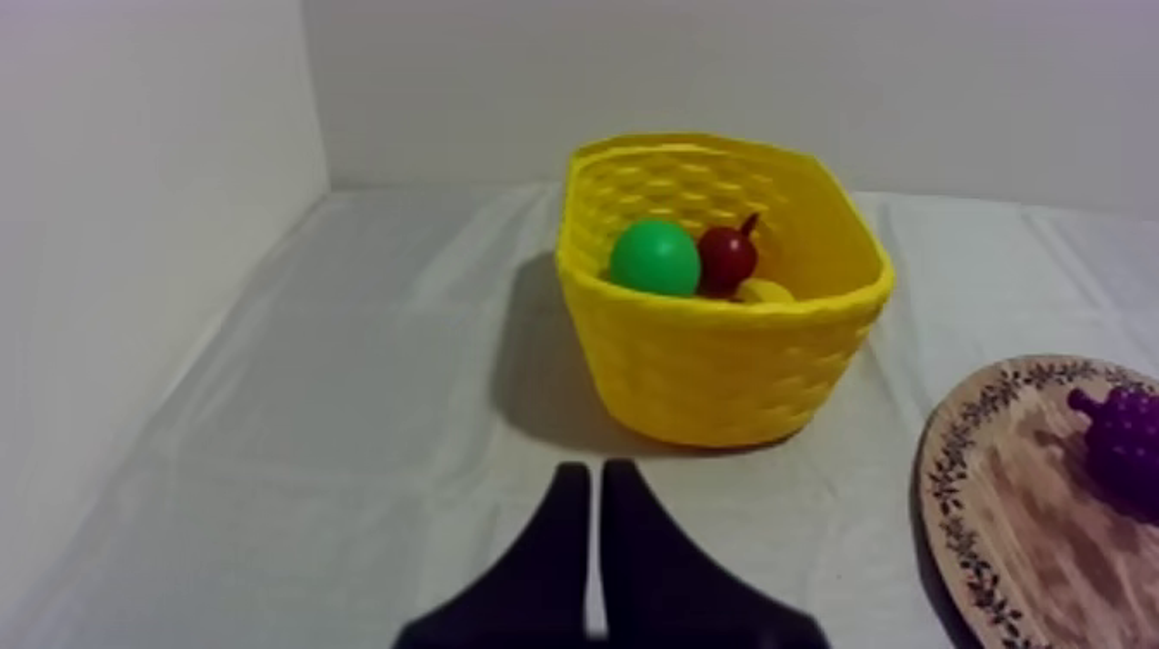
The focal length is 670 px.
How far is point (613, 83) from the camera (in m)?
0.647
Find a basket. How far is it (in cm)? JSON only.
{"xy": [725, 371], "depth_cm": 33.9}
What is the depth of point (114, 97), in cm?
36.1
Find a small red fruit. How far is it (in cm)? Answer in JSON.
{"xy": [725, 256], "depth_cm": 48.8}
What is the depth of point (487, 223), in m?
0.633
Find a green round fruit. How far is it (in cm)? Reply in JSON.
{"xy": [656, 259], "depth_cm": 46.0}
